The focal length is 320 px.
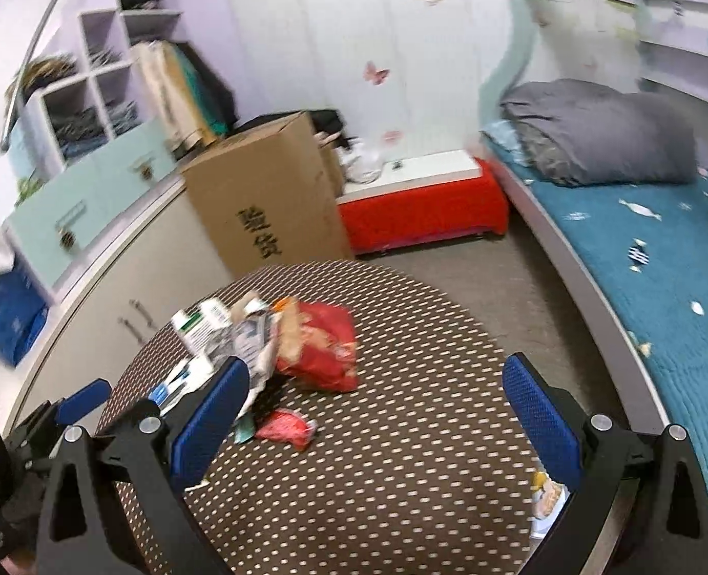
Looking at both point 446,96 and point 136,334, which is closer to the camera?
point 136,334

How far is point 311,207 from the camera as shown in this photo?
1056mm

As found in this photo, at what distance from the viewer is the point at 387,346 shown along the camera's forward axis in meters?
0.33

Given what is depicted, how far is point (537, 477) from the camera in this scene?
0.597 feet

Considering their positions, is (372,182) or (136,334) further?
(372,182)

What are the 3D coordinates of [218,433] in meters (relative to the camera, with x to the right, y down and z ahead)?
(-0.042, 0.046, 0.084)

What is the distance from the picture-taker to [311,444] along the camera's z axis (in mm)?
265

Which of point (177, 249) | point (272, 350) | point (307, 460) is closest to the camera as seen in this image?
point (307, 460)

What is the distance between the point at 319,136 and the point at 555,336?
49.37 inches

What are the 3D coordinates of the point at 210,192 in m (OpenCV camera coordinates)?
(-0.520, -0.331, 1.012)

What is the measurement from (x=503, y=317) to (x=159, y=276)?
4.087 ft

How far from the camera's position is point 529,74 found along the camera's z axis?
45.31 inches

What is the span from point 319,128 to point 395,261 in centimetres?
74.8

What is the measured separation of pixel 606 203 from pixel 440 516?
43.47 inches

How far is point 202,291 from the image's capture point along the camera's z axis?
3.575 ft

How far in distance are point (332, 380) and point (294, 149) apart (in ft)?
2.87

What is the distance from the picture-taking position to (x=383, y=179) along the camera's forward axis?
4.687 feet

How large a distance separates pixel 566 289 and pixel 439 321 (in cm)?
111.4

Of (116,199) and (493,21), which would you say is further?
(493,21)

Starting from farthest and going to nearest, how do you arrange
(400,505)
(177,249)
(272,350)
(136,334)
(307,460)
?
(177,249), (136,334), (272,350), (307,460), (400,505)

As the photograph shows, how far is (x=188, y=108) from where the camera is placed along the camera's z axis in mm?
990

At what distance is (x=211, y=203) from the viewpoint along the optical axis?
1.04m

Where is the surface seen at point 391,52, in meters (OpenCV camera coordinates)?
(0.159, -1.128, 1.206)
